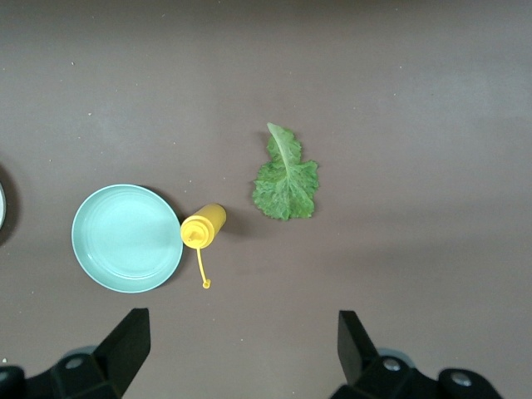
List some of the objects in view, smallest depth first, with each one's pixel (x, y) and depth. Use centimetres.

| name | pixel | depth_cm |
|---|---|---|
| yellow squeeze bottle | [199, 230] | 42.9 |
| green lettuce leaf | [286, 186] | 56.0 |
| turquoise plate | [126, 238] | 58.5 |

